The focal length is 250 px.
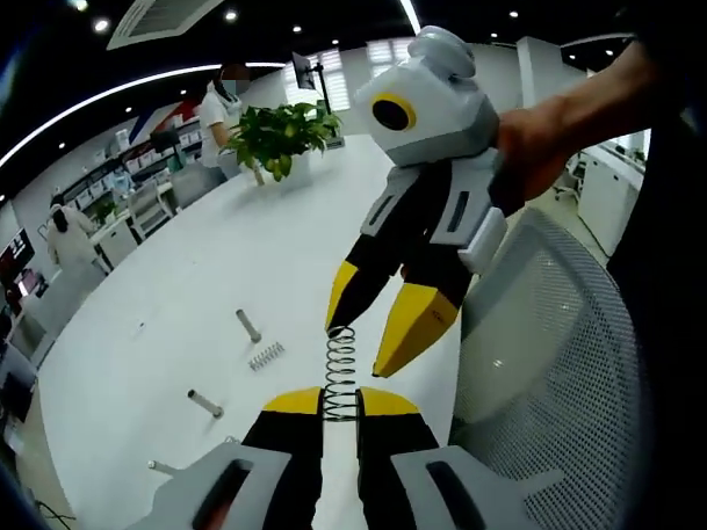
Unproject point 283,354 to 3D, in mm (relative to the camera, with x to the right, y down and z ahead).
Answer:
(-91, 117, 297)

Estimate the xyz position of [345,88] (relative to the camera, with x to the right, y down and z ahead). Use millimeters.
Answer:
(-144, -4049, 4564)

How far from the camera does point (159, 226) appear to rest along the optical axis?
224.9 cm

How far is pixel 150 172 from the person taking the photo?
363.2 cm

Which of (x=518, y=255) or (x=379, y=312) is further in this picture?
(x=379, y=312)

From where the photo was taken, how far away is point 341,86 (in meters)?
4.552

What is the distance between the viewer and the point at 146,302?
0.436 m

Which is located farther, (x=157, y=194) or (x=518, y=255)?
(x=157, y=194)

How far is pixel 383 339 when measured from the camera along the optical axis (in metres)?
0.113

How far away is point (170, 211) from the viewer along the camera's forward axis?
2361 mm

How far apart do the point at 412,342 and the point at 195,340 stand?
0.373 m

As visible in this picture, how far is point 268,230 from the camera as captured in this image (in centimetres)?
59.2

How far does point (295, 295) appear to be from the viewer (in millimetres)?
386

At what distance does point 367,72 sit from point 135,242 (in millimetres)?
5394

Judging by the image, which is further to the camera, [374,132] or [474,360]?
[474,360]

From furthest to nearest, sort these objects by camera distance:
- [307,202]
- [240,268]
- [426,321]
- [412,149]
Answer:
[307,202] → [240,268] → [412,149] → [426,321]

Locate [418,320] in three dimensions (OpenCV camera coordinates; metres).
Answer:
(0.029, 0.024, 0.104)

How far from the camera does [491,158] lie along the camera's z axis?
10.7 cm

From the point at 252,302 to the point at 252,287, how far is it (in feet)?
0.136

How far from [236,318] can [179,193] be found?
2.466 metres

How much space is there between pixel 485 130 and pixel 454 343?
0.243 metres

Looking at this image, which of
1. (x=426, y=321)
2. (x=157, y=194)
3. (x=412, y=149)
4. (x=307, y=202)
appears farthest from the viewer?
(x=157, y=194)

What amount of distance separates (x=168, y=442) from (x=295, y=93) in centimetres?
625.1
